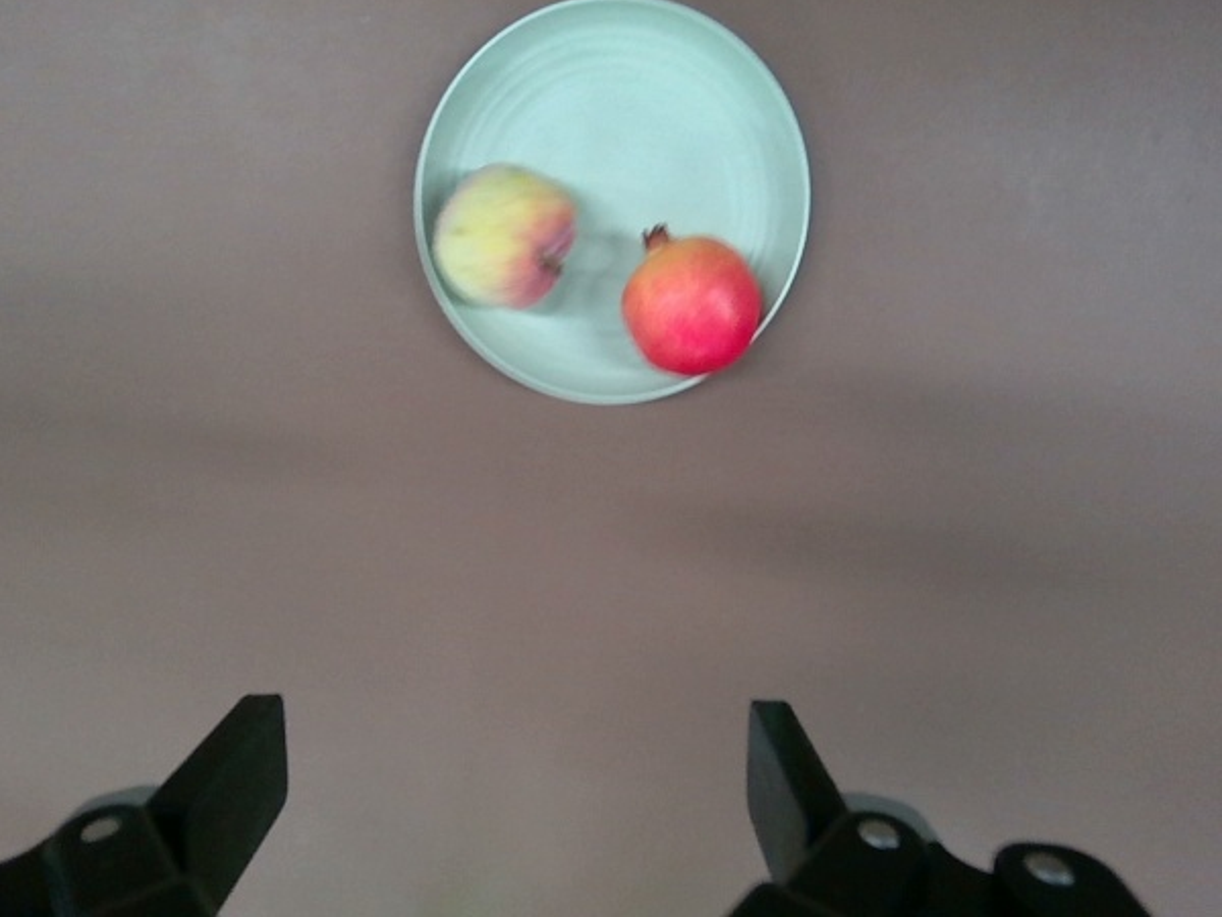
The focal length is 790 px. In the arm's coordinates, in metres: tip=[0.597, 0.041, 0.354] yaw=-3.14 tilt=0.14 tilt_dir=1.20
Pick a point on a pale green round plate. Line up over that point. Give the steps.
Pale green round plate: at (622, 96)
Spot straight below the gripper: (580, 394)
Gap right in the picture: about 0.025 m
Gap up in the picture: about 0.173 m
Picture right, in the arm's axes = (cos(yaw), sin(yaw)) = (cos(-3.14), sin(-3.14)) = (-1.000, -0.002)
Picture up, in the arm's axes = (-sin(yaw), cos(yaw)) = (0.002, -1.000)
Move = gap right * picture right + gap up * picture up = 0.025 * (-1.000, -0.002) + 0.173 * (0.002, -1.000) = (-0.025, -0.173) m
Goal = tip + move = (0.597, 0.041) + (-0.025, -0.173) = (0.572, -0.132) m
Length of the move = sqrt((-0.025)^2 + (-0.173)^2) = 0.175 m
Lined up already (within 0.02 m)? 0.175 >= 0.02, so no
